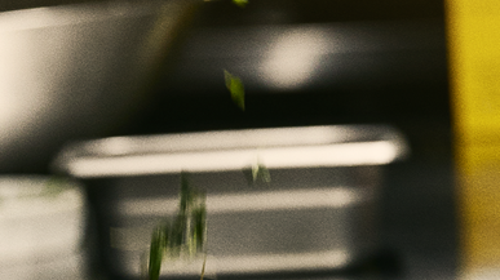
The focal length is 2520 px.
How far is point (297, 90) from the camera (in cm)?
187.6
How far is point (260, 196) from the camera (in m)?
1.260
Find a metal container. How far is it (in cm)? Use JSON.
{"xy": [244, 195], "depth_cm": 126.3}
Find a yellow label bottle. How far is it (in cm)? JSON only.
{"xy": [489, 4], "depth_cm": 163.5}
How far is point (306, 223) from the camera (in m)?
1.274
